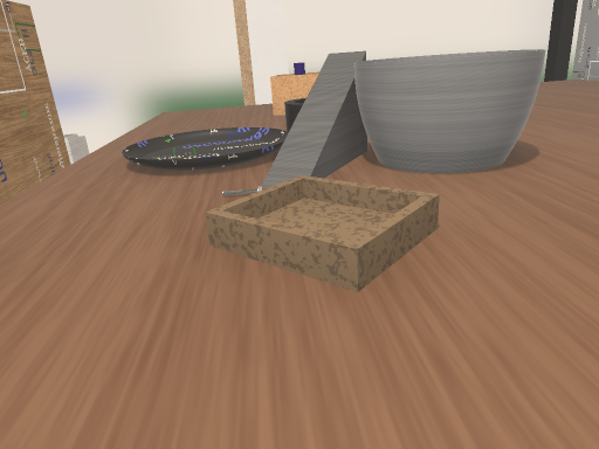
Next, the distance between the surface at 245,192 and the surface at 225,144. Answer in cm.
22.4
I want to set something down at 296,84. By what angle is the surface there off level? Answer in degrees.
90
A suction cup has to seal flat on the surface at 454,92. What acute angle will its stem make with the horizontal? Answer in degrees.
6
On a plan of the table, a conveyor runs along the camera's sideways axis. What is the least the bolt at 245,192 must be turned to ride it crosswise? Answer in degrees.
88
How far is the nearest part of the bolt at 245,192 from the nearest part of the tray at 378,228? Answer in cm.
4.3
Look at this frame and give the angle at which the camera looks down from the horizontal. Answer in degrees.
21
